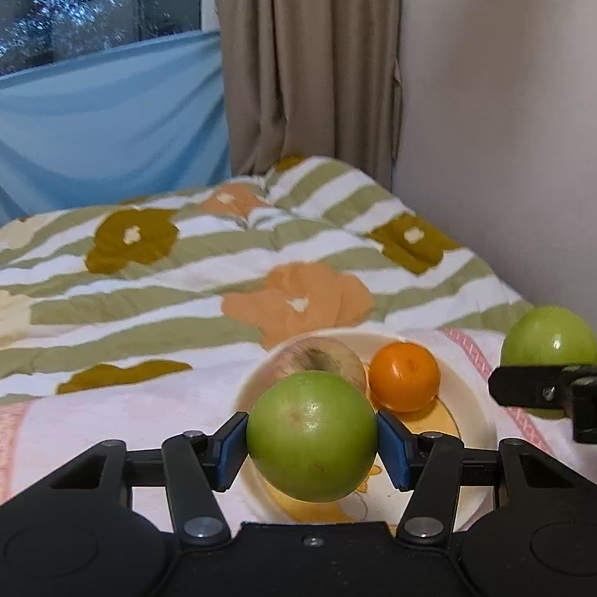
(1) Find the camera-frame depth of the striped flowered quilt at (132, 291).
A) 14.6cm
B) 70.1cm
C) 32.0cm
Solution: B
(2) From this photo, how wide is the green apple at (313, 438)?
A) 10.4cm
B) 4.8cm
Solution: B
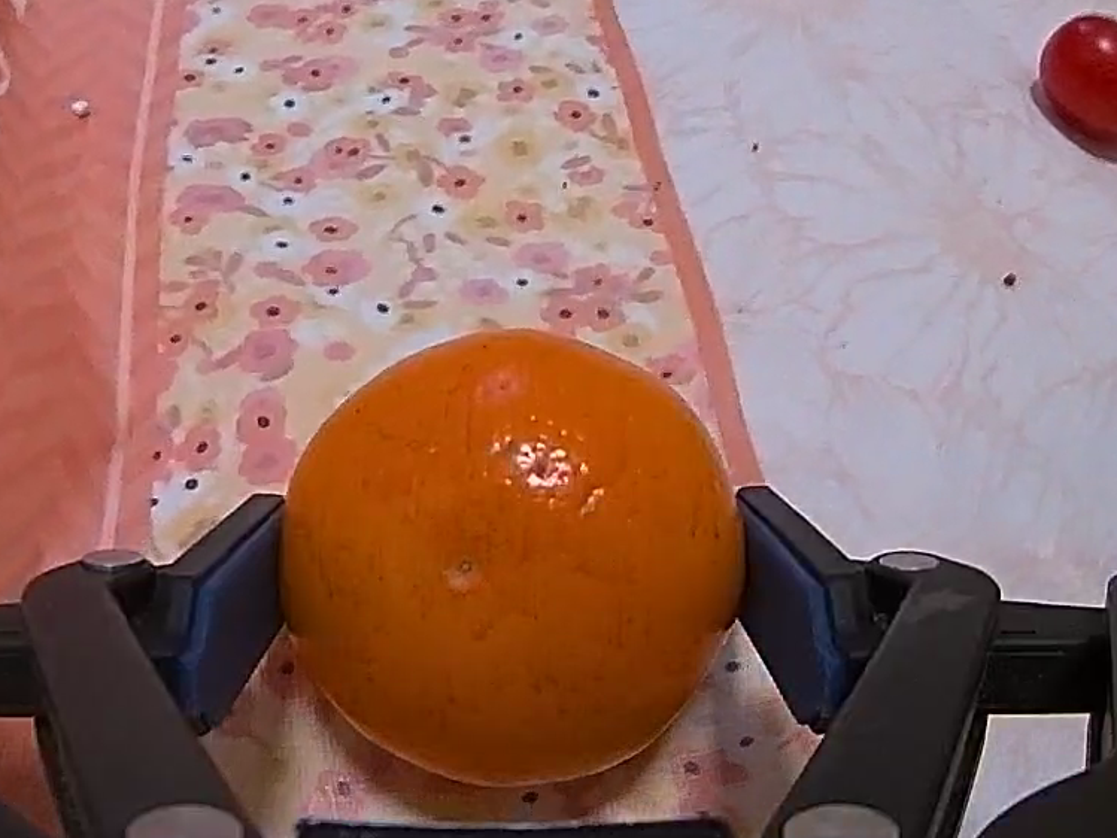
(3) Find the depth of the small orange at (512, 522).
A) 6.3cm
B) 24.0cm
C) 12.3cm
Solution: C
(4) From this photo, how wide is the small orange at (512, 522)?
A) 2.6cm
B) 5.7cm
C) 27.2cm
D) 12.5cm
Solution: B
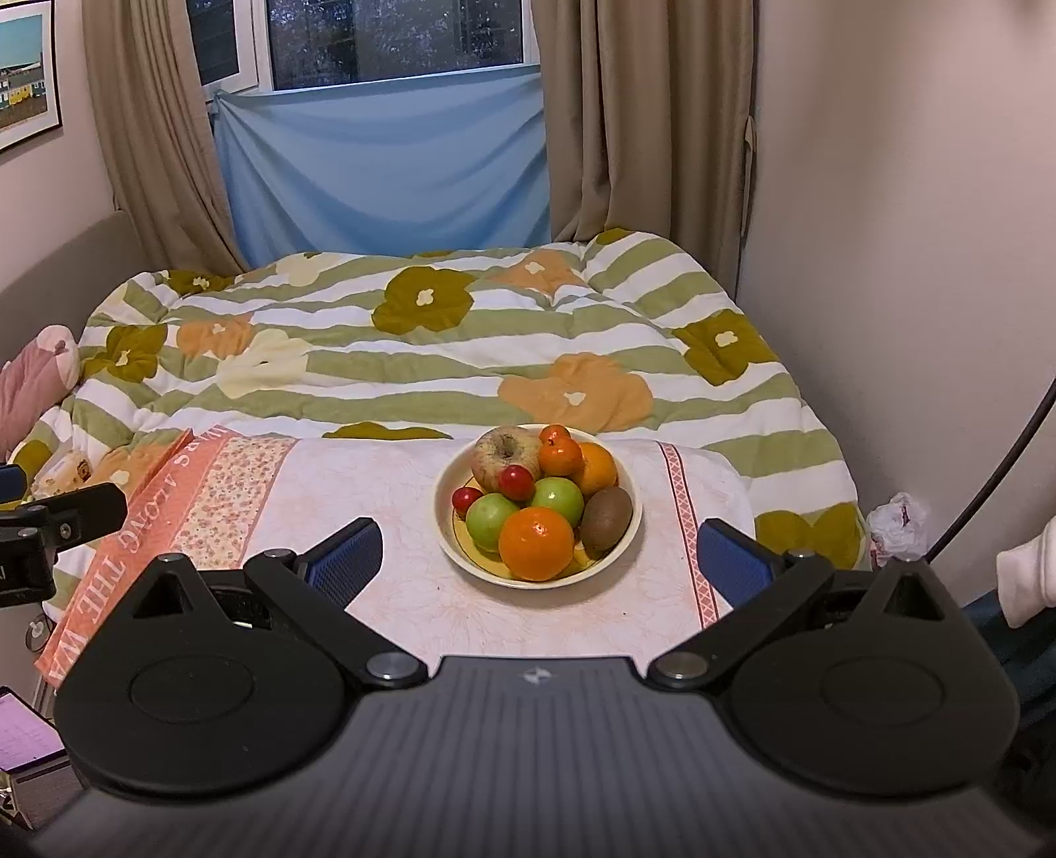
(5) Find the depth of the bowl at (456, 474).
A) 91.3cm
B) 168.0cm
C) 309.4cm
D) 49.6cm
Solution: D
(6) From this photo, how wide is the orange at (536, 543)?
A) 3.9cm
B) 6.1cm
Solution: B
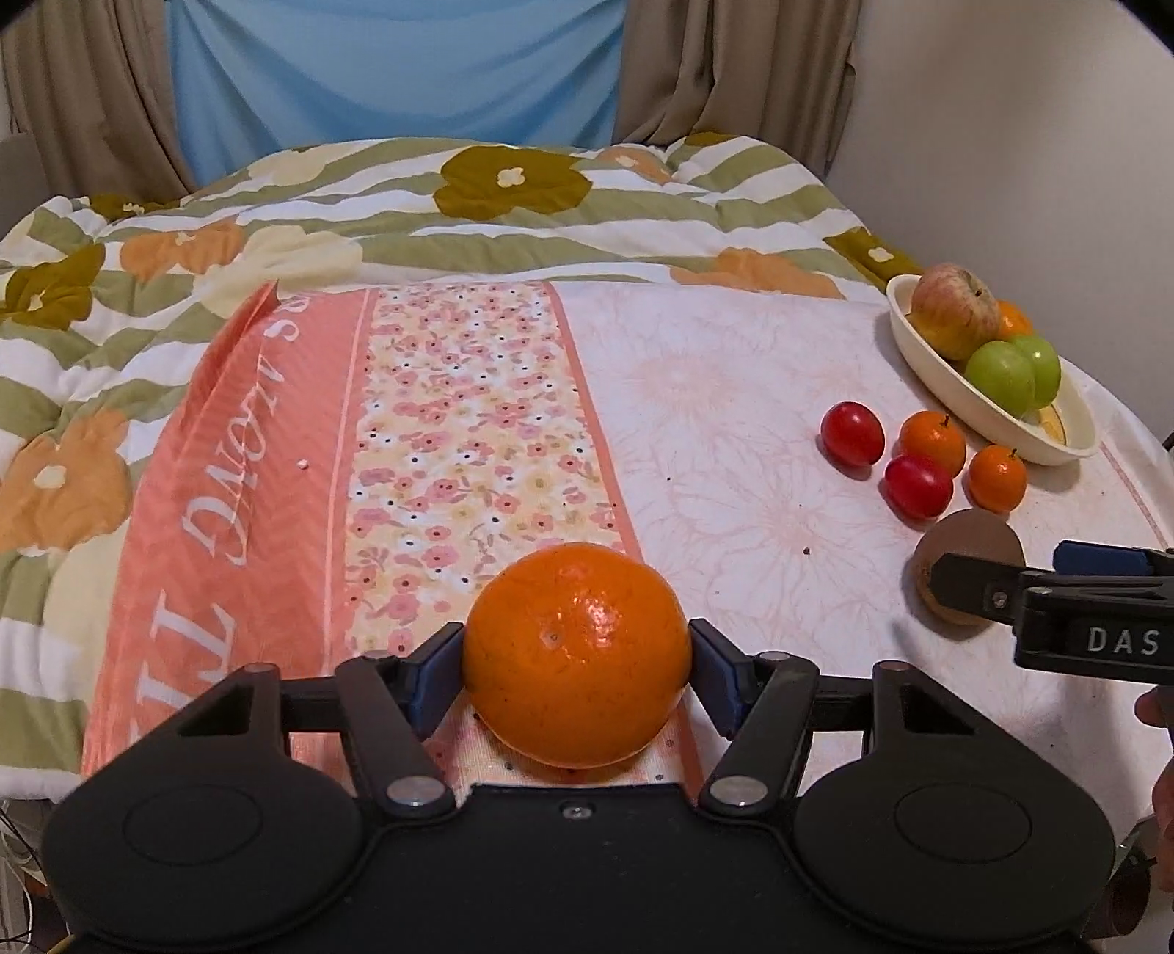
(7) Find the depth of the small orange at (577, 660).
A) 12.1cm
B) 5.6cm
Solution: A
